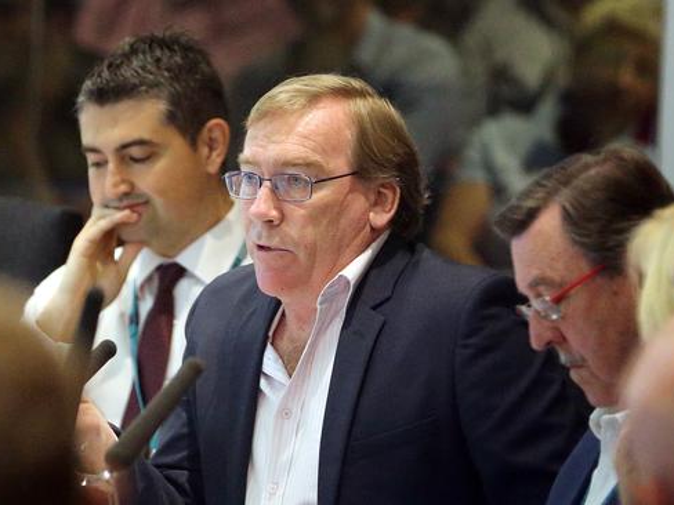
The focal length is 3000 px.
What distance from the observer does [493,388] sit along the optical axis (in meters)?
4.96

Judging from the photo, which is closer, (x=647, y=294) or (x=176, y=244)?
(x=647, y=294)

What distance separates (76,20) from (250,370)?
6.41 metres

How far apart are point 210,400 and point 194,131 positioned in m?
1.43

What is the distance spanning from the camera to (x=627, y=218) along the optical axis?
4.53m

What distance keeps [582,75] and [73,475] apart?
8.82 metres

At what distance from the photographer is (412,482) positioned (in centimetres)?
499

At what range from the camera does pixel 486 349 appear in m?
5.04

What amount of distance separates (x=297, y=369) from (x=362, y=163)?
42cm

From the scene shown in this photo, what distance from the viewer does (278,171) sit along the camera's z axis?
17.5ft

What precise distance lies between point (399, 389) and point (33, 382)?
314cm

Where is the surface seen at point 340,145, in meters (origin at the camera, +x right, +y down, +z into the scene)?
(0.01, -0.19, 5.38)

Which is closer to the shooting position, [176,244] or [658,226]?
[658,226]

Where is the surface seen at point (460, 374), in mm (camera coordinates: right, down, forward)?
(207, 205, 5017)

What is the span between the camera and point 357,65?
11.0 metres

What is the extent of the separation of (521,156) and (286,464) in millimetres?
5842

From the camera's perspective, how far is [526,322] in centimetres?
515

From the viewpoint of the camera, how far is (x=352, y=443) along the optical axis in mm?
5024

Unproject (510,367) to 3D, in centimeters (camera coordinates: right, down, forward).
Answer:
(29, 19, 502)

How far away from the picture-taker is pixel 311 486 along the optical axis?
503 cm

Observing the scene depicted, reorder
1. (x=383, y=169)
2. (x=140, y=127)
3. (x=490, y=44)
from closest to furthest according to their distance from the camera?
(x=383, y=169)
(x=140, y=127)
(x=490, y=44)

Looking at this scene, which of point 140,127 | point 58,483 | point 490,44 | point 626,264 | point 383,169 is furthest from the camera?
point 490,44
